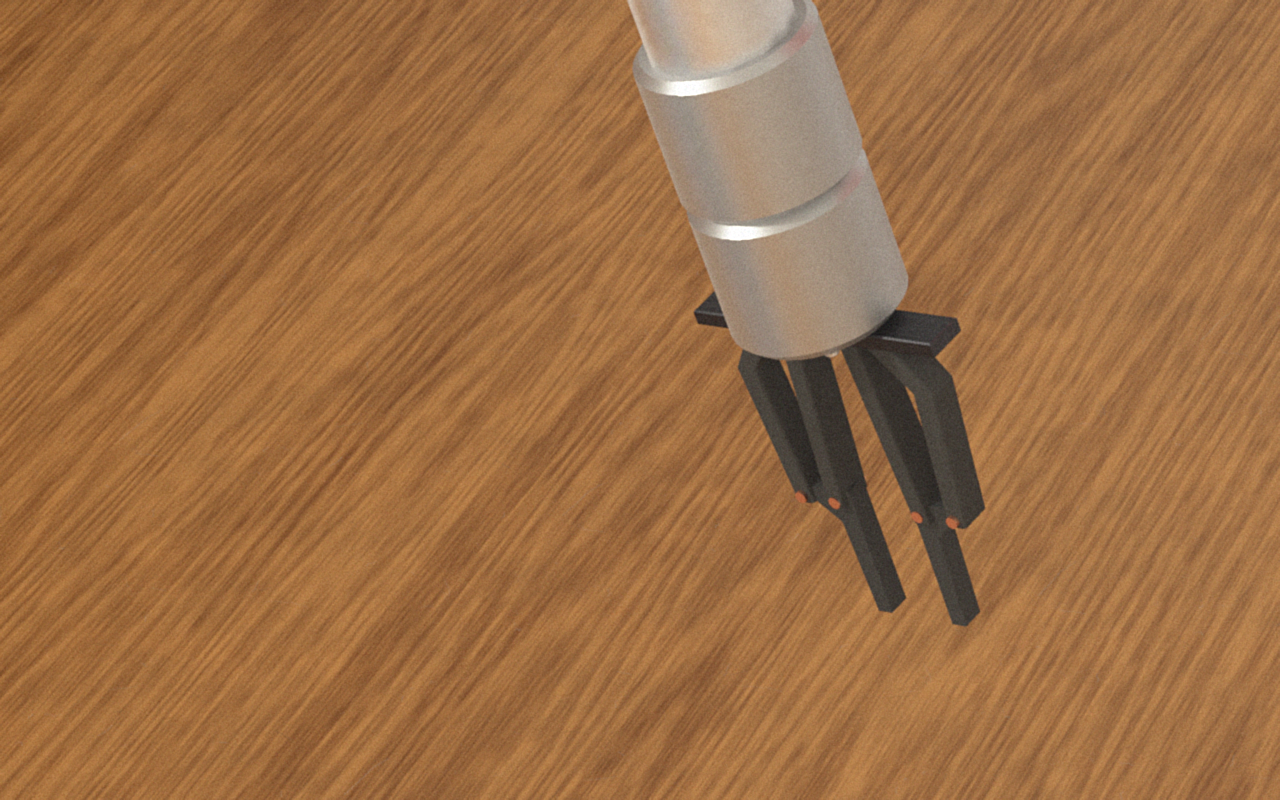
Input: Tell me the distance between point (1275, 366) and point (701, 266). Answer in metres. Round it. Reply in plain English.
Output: 0.4 m
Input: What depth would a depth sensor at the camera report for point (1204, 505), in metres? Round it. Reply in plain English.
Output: About 3.4 m.
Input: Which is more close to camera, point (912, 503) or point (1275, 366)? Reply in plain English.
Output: Point (912, 503) is in front.
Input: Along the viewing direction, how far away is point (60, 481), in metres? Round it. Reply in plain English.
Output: 3.5 m.
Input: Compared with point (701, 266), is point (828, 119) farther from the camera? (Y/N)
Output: N
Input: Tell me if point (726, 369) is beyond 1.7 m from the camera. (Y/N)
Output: Y
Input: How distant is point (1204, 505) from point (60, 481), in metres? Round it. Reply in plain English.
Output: Looks like 0.7 m.
